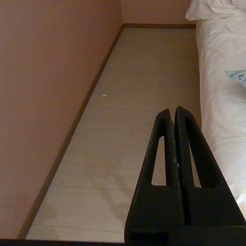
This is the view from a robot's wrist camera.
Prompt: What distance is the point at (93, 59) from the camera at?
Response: 1621 mm

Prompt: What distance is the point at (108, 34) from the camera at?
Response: 1919 mm

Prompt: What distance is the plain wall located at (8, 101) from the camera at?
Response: 866 mm

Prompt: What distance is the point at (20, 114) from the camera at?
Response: 936 mm

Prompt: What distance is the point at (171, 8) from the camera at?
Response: 2216 mm

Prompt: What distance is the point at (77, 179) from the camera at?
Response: 1176 mm

